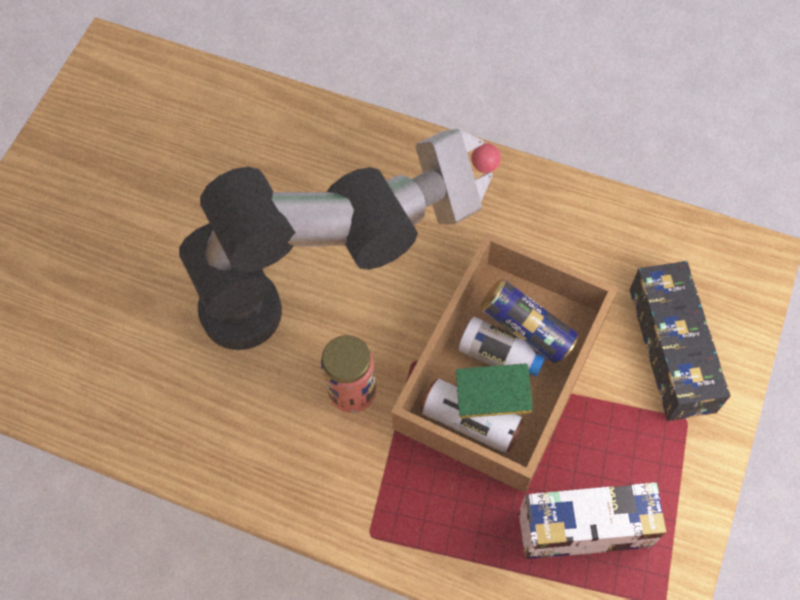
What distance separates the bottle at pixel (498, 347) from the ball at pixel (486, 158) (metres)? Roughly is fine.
0.3 m
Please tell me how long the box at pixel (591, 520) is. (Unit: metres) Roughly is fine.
0.2 m
